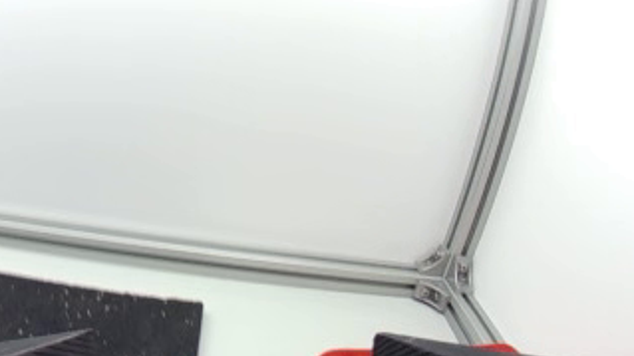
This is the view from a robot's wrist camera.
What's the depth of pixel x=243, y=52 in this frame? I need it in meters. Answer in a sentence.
I'd estimate 0.554 meters.

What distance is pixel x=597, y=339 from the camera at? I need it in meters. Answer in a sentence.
It's roughly 0.385 meters from the lens.

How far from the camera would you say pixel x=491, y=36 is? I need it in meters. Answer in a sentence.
I'd say 0.592 meters.

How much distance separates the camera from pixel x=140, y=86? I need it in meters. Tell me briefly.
Looks like 0.545 meters.

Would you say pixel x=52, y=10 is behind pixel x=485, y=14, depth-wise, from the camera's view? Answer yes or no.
no

